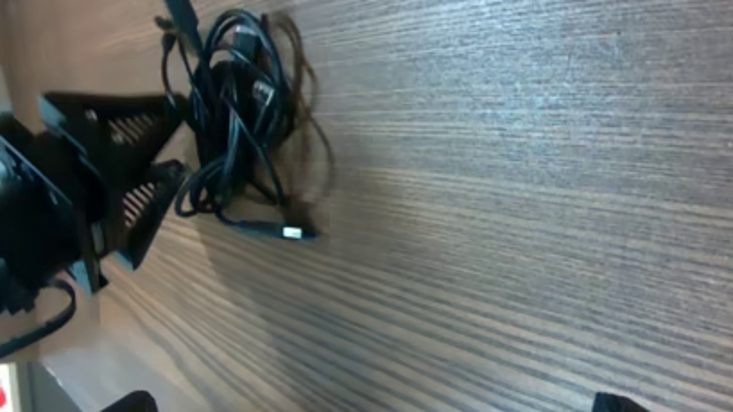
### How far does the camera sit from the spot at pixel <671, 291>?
6.5 in.

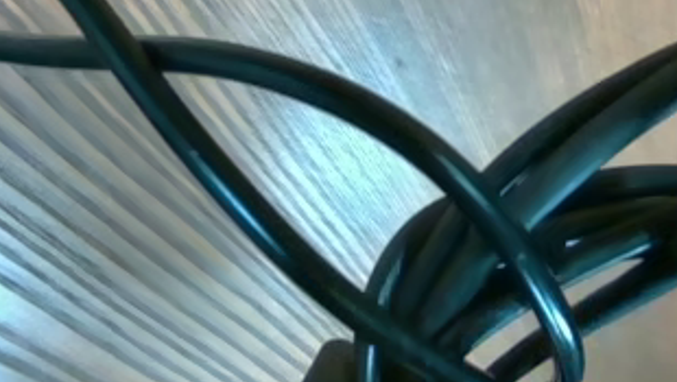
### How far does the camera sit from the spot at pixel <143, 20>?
7.6 in.

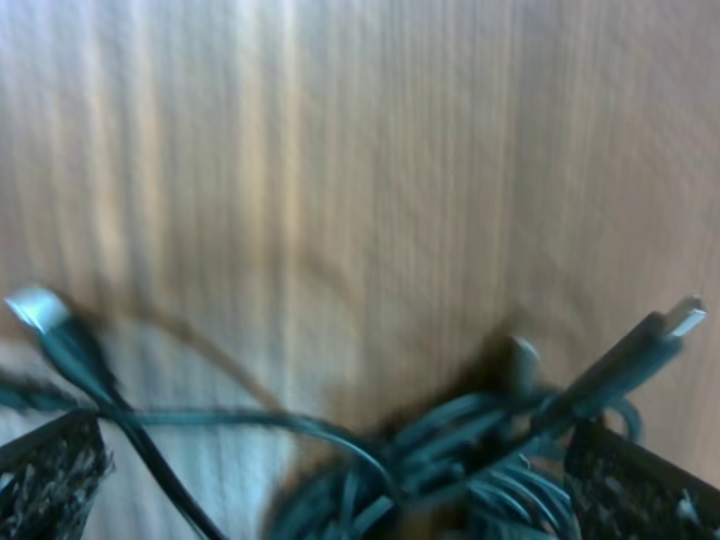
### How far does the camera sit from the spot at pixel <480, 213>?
5.0 in.

